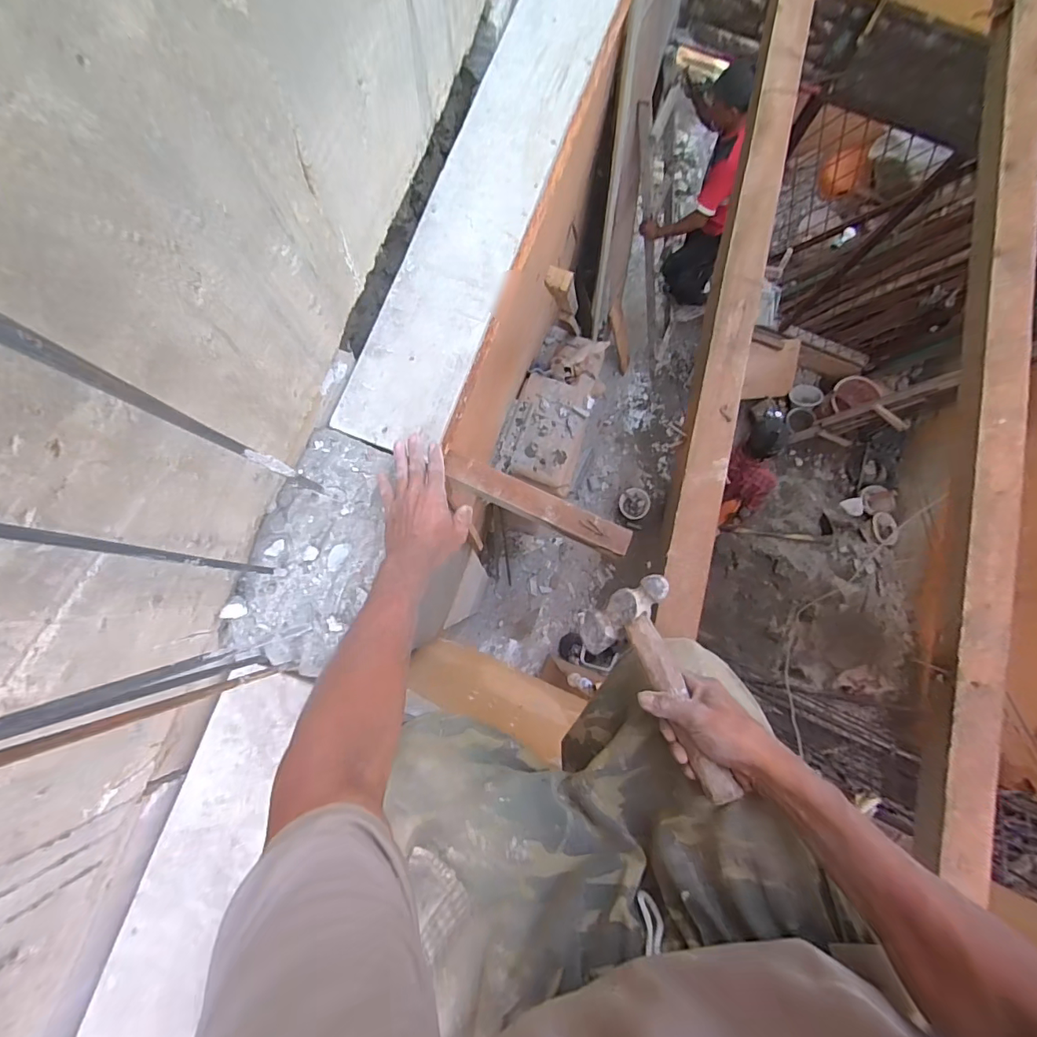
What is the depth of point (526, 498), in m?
0.70
